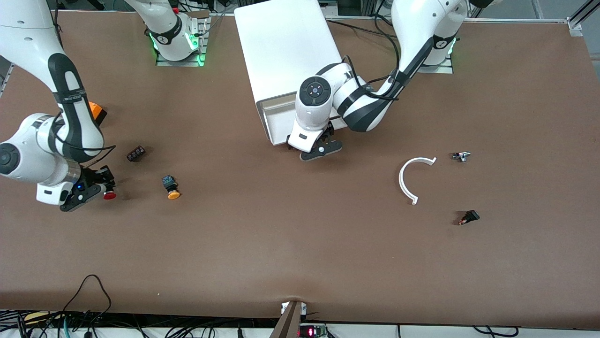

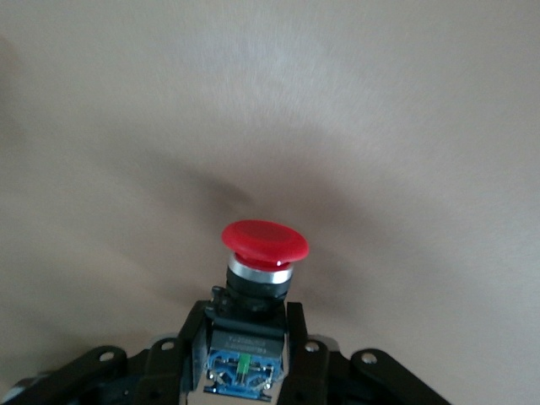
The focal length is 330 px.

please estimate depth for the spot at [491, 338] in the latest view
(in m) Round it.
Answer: 0.20 m from the camera.
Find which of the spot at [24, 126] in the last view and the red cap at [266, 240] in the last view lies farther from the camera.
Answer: The spot at [24, 126] in the last view is the more distant one.
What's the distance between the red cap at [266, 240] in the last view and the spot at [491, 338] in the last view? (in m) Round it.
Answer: About 0.16 m apart.
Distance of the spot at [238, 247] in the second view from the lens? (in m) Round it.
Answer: It's about 0.14 m away.
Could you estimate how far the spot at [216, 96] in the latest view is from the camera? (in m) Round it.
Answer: I'd say 0.17 m.
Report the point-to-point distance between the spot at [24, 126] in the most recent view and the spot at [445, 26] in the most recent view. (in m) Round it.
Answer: Close to 0.23 m.
